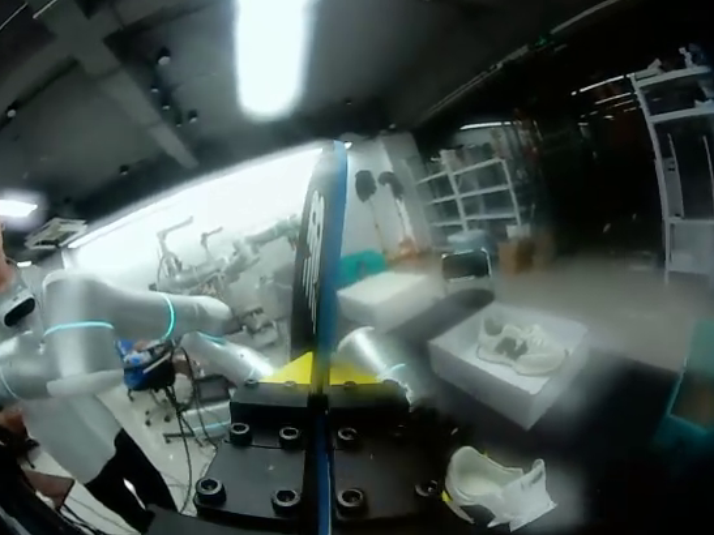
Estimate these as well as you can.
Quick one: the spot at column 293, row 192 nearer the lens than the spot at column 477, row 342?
No
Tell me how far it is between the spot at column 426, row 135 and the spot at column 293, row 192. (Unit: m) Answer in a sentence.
The straight-line distance between the spot at column 426, row 135 and the spot at column 293, row 192 is 2.74 m.
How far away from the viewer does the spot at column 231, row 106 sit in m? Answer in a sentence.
The depth of the spot at column 231, row 106 is 3.06 m.
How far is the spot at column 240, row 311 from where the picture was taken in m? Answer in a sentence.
The spot at column 240, row 311 lies at roughly 3.90 m from the camera.
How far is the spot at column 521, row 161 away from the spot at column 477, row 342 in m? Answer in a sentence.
Measured in 3D, the distance from the spot at column 521, row 161 to the spot at column 477, row 342 is 2.85 m.
